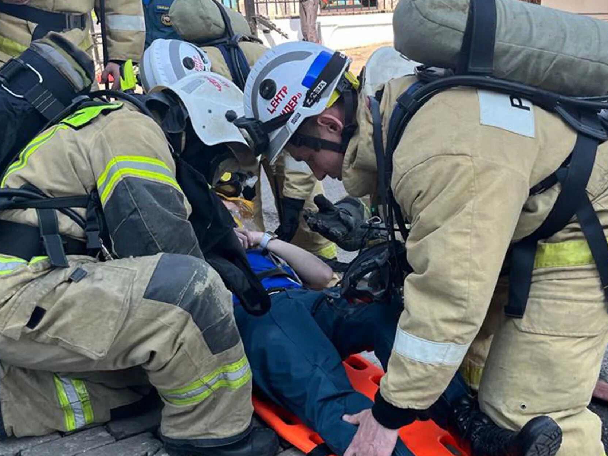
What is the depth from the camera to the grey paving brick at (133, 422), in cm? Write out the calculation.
Opposite edges: (106, 430), (160, 414)
Physical size parallel to the image plane ≈ 21.5 cm
Apparent size = √((160 − 106)² + (430 − 414)²) = 56 px
Focal length ≈ 750 px
Distance = focal length × physical size ÷ apparent size = 750 × 21.5 ÷ 56 = 287.9 cm
